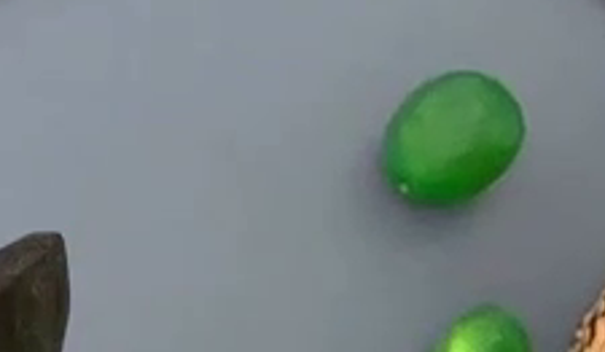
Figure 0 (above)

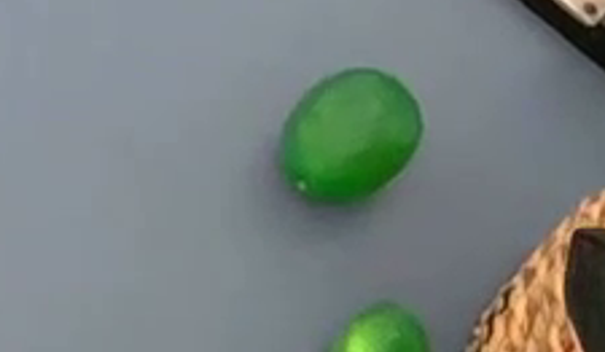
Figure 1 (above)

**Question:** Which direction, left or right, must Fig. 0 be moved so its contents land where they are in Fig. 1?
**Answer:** left

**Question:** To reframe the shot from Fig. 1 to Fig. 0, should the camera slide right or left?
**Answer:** left

